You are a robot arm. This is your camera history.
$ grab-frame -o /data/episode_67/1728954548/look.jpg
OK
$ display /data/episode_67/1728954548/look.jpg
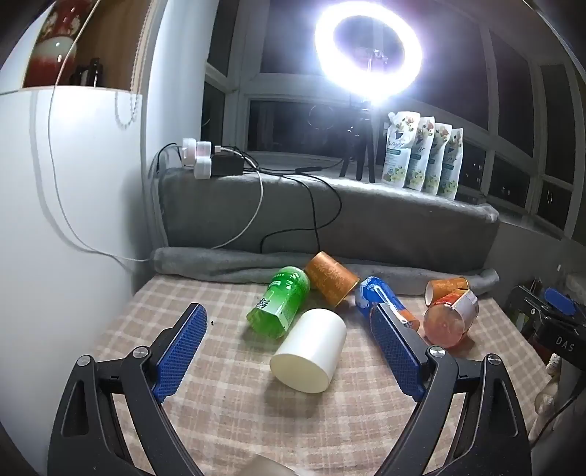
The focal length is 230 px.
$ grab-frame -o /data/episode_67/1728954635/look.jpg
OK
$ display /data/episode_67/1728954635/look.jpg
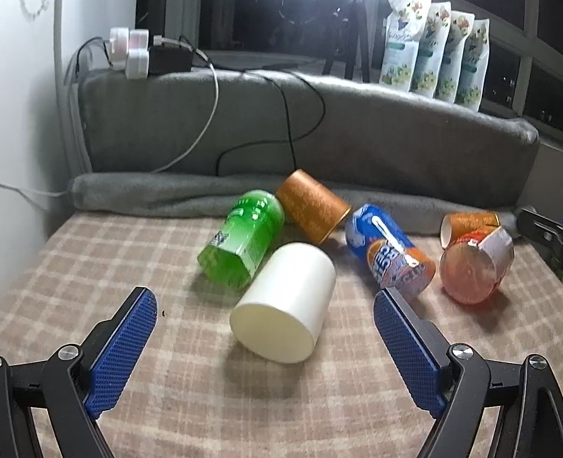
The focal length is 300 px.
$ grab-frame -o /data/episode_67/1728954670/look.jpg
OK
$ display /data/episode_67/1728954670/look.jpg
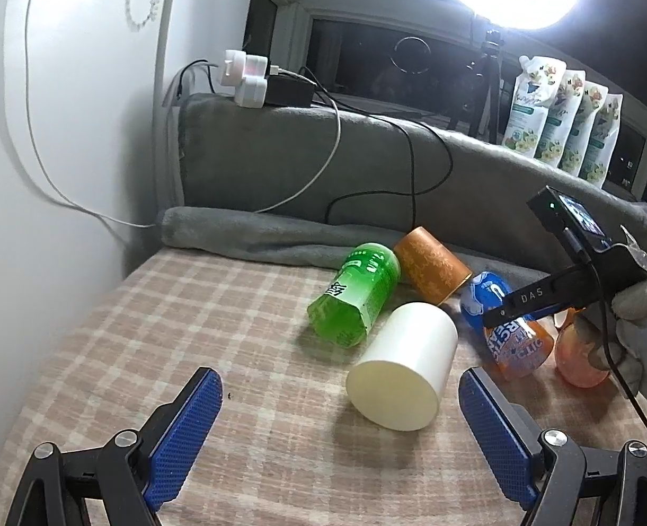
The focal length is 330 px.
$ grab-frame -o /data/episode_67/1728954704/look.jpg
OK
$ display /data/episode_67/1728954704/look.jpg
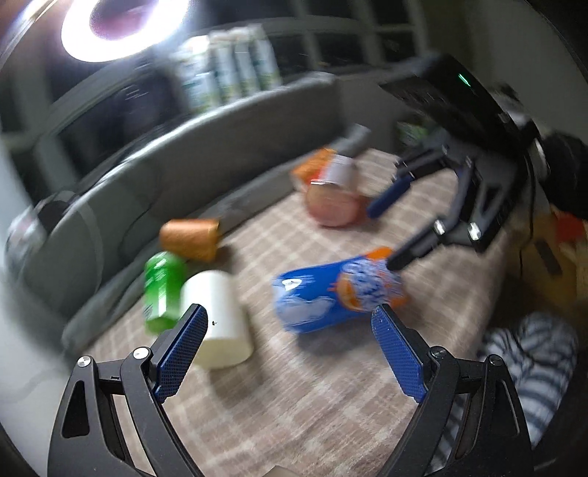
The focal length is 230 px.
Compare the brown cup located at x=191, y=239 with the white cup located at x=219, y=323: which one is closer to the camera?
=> the white cup
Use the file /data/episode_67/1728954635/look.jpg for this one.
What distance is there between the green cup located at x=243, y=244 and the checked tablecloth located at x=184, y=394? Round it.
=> 0.16 meters
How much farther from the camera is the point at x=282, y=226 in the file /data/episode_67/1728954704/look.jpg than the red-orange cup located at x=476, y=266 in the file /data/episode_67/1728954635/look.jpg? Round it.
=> 0.09 meters
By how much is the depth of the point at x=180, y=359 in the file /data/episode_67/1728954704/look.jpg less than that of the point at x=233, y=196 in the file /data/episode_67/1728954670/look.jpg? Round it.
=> 0.38 meters
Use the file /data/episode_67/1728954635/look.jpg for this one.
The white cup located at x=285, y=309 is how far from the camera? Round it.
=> 0.21 meters
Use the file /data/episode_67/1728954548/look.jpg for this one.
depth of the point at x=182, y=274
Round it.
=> 0.42 meters
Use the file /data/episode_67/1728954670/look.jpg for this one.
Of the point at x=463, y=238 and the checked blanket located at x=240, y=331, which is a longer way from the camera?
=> the point at x=463, y=238
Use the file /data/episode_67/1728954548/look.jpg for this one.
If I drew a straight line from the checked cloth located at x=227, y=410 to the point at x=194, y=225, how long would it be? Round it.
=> 0.37 meters
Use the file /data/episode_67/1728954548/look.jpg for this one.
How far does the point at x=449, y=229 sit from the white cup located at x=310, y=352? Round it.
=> 0.42 meters
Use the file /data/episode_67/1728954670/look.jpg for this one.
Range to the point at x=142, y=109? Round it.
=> 0.38 meters
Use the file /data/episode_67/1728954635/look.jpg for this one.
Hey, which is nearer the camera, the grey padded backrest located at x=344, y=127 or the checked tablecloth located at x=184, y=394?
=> the checked tablecloth
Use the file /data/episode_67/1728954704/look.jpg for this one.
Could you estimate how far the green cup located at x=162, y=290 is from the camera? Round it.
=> 0.26 meters
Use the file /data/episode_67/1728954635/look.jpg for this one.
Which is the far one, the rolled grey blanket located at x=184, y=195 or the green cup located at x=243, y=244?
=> the rolled grey blanket
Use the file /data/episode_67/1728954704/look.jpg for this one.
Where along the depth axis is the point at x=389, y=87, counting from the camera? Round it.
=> 0.13 meters
